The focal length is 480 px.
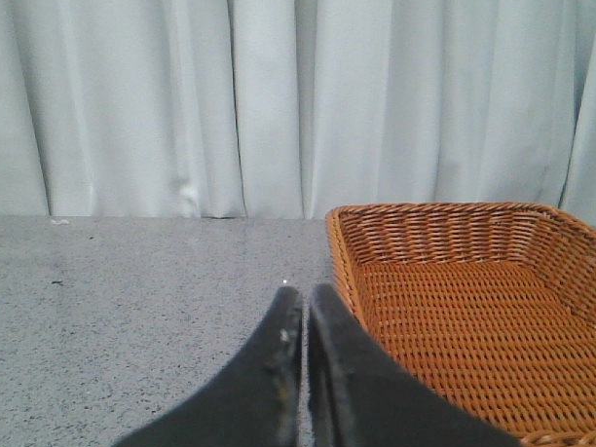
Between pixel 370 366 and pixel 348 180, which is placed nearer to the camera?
pixel 370 366

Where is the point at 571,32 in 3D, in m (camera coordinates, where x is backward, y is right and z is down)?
(-0.583, 0.335, -0.234)

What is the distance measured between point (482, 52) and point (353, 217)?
0.969 ft

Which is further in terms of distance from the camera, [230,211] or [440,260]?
[230,211]

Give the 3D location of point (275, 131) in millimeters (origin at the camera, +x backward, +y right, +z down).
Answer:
(-636, -31, -122)

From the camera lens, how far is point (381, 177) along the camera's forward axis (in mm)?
658

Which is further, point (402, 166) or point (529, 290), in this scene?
point (402, 166)

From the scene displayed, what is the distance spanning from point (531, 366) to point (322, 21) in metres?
0.453

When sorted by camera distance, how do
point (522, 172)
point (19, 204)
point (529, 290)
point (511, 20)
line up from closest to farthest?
point (529, 290) < point (511, 20) < point (522, 172) < point (19, 204)

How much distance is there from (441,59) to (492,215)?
0.740ft

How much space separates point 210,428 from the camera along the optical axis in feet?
0.194

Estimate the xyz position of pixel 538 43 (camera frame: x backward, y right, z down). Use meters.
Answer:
(-0.578, 0.291, -0.219)

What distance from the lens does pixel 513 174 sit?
63.3cm

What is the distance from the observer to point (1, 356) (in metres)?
0.381

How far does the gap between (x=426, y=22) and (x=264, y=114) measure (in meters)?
0.234

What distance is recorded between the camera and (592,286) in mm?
411

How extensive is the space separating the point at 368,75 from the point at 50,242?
0.453 m

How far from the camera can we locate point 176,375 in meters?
0.359

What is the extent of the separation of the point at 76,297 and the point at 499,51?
0.560 meters

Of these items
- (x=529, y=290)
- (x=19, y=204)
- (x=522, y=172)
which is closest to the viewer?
(x=529, y=290)

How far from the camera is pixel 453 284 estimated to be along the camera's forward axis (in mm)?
466

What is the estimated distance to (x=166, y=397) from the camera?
13.21 inches

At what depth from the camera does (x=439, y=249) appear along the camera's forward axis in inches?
20.38
